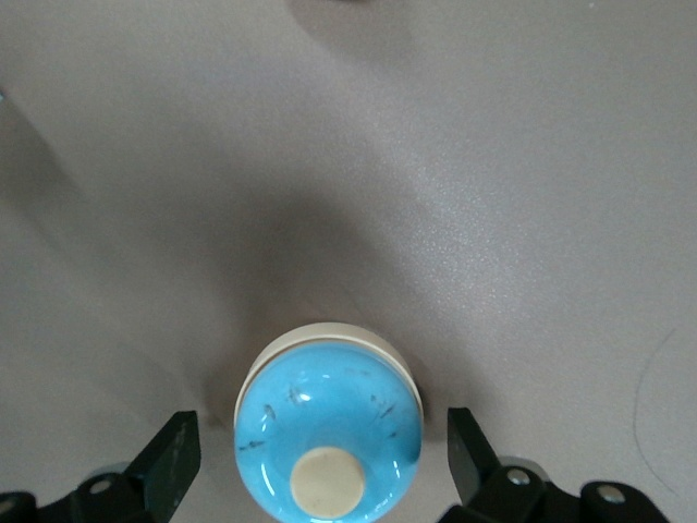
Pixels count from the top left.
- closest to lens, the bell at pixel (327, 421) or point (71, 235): the bell at pixel (327, 421)
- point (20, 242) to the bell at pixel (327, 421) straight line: 11.8 cm
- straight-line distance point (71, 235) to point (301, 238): 7.7 cm
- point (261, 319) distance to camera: 14.6 cm
